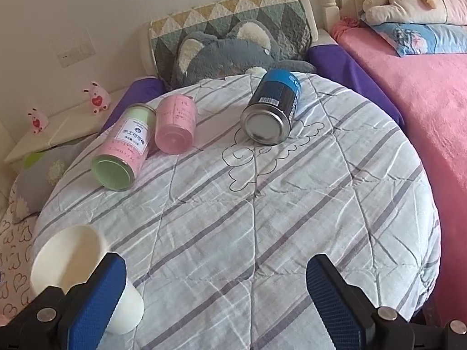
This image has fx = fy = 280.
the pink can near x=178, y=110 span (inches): 3.5
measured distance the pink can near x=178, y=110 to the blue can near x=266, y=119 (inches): 5.0
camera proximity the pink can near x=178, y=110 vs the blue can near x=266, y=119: blue can
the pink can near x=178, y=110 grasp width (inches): 2.1
